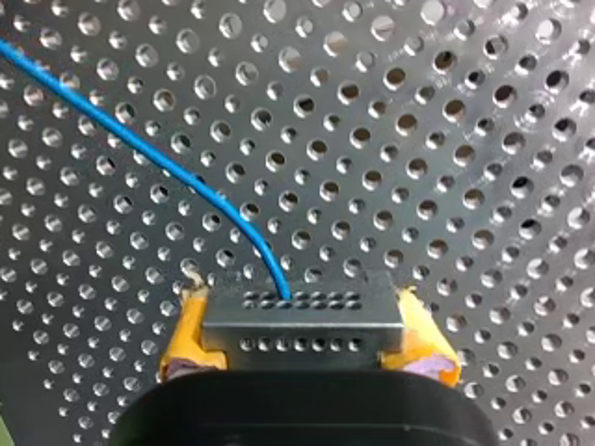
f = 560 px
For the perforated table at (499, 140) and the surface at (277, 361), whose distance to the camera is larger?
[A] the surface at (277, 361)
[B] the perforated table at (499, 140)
[B] the perforated table at (499, 140)
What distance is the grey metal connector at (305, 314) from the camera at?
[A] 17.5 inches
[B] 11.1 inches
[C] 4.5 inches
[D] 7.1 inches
[C] 4.5 inches
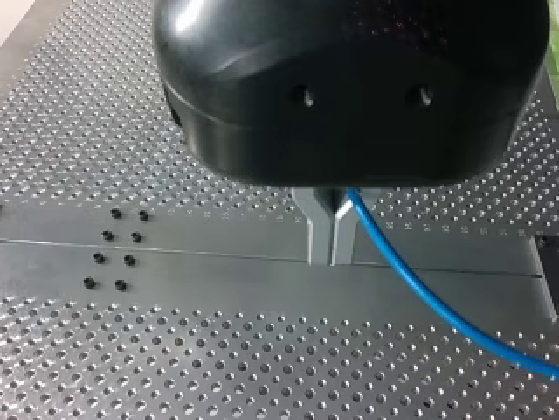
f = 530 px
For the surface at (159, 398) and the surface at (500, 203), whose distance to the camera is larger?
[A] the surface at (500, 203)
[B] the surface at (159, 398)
[A] the surface at (500, 203)
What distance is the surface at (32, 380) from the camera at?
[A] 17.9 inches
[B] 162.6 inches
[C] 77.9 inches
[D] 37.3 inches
[A] 17.9 inches
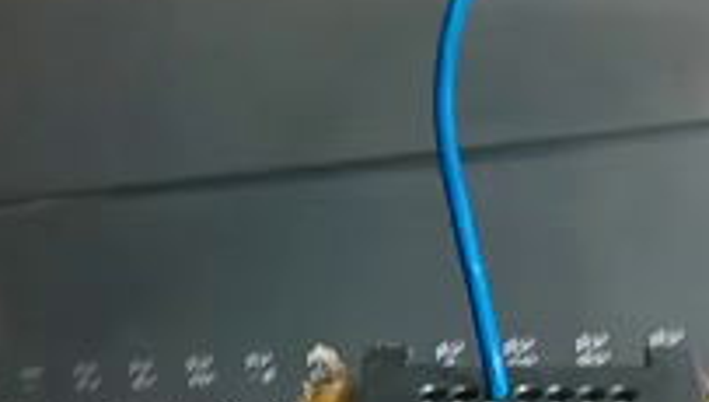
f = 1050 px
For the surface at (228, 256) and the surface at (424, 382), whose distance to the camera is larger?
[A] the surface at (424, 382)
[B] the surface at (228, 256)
[B] the surface at (228, 256)
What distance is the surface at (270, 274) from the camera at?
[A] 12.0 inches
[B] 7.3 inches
[A] 12.0 inches
